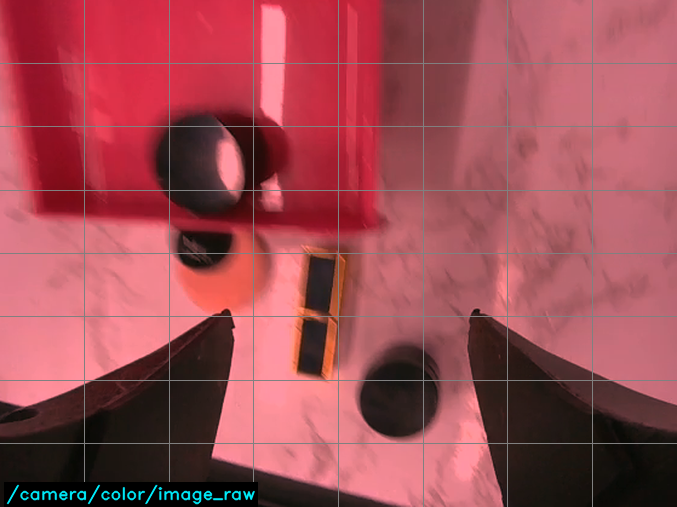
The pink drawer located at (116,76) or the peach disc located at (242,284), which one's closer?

the pink drawer

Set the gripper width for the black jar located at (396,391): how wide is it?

about 42 millimeters

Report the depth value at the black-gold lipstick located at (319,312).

about 269 millimeters

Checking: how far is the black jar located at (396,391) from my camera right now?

about 254 millimeters

